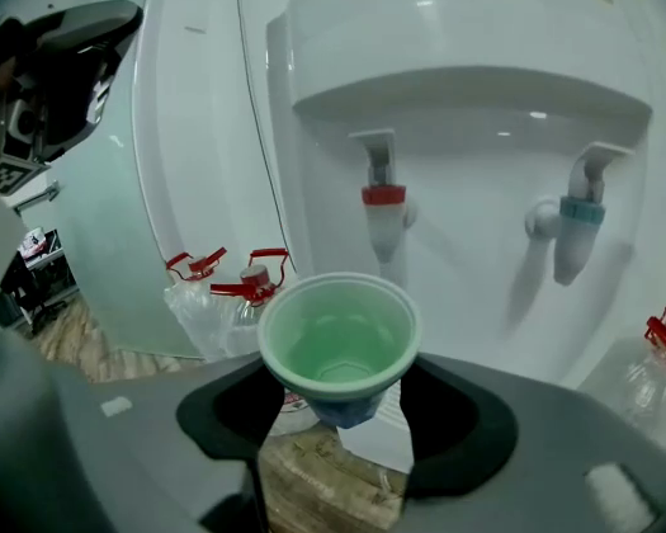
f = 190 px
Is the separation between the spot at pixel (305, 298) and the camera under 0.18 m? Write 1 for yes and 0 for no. 1
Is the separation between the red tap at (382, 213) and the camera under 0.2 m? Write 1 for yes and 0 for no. 1
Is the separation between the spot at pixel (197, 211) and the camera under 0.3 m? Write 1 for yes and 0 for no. 0
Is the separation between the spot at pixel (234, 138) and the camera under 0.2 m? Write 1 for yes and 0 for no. 0
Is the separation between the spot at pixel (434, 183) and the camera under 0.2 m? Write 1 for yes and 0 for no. 1
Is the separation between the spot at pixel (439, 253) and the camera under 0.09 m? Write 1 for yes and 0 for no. 0
